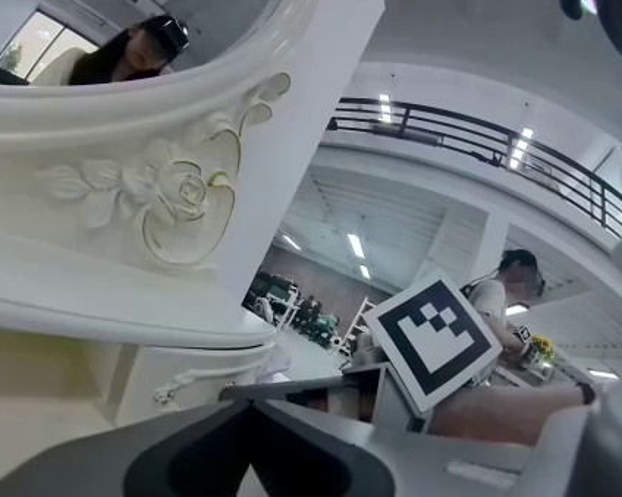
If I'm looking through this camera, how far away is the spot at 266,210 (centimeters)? Roughly 42.6 centimeters from the viewpoint.
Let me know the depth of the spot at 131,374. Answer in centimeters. It's about 10.0 centimeters away.
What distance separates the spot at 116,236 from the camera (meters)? Roughly 0.165 meters.
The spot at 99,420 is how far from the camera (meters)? The depth is 0.081 meters.
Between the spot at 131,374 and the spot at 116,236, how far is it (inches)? Close to 5.5 inches.
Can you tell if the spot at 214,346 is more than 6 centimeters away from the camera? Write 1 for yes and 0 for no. 1
